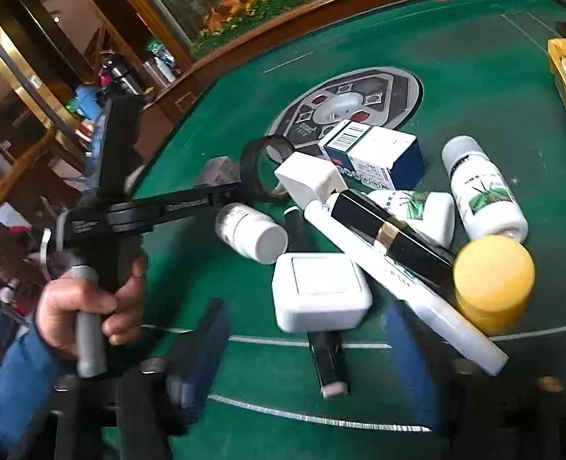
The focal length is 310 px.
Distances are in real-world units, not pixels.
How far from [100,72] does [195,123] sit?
173.7cm

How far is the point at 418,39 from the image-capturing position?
0.364 meters

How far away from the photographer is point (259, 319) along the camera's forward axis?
0.213m

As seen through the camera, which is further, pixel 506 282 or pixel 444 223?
pixel 444 223

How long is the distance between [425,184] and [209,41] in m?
1.541

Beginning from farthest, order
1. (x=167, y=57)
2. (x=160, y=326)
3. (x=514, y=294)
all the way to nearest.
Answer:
(x=167, y=57) → (x=160, y=326) → (x=514, y=294)

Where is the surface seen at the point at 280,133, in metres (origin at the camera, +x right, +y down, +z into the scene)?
(-0.004, -0.117, 0.369)

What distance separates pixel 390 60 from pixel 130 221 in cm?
36.7

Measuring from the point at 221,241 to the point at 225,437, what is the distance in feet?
0.577

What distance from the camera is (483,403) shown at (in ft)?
0.180

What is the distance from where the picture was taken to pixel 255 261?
9.91 inches

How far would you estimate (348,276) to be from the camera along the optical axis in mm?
163

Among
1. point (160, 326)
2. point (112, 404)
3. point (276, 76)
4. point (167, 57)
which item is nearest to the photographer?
point (112, 404)

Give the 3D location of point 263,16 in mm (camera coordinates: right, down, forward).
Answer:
(-108, -973, 1192)

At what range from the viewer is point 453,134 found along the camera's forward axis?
223 mm

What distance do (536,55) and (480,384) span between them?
366mm

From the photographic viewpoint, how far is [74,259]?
0.203 meters

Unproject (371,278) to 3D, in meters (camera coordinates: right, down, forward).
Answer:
(0.053, 0.029, 0.183)

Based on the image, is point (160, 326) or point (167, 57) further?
point (167, 57)

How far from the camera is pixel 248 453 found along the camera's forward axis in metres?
0.154

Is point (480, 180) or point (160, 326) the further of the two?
point (160, 326)

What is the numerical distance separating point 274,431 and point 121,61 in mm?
2085

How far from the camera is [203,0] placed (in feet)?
3.905
